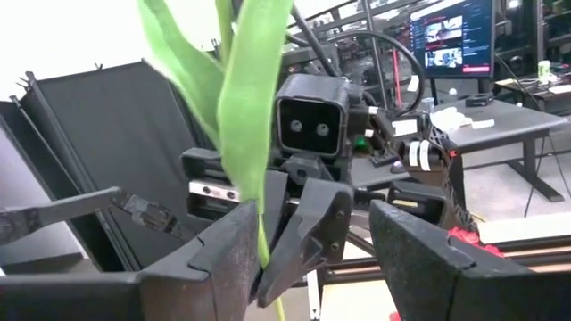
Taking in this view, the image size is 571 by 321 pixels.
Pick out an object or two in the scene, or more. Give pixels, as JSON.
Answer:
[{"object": "stem", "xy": [261, 234]}]

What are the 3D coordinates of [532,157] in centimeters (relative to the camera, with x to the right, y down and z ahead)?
(194.9, -2.4, 230.7)

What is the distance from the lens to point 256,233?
99 millimetres

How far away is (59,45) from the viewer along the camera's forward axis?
224.5 centimetres

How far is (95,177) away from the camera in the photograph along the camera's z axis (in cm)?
190.6

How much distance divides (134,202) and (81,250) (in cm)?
354.8

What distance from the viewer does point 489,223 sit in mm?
816

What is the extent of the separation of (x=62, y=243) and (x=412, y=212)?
13.811 feet

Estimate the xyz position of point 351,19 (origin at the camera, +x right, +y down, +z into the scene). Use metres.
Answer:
(0.678, -1.580, 3.208)

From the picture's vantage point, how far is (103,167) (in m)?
1.944

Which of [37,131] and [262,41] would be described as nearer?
[262,41]

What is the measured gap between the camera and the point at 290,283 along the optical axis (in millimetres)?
149

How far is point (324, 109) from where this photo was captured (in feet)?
0.610

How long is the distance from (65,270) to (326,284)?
3489 mm

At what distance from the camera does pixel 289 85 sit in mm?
197

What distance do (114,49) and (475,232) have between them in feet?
9.167

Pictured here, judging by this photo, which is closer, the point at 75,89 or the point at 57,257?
the point at 75,89

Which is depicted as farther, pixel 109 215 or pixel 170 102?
pixel 170 102
